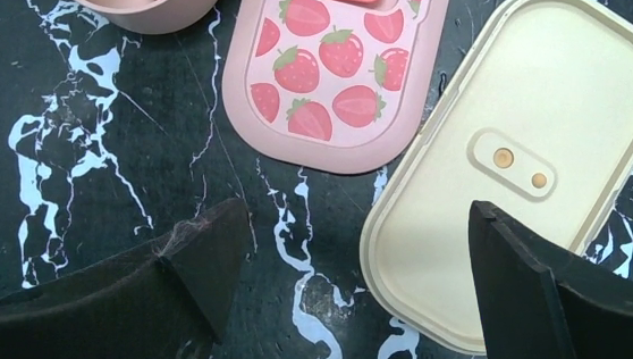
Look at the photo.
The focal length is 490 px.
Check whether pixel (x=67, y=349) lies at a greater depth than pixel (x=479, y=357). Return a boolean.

False

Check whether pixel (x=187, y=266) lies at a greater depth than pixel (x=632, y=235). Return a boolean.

False

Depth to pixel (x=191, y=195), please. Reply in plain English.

Looks like 26.4 cm.

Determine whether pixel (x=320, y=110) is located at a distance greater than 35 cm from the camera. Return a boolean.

False

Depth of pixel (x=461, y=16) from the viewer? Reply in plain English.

Approximately 24.6 cm.

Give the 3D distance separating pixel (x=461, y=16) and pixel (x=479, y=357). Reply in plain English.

I get 17.6 cm.

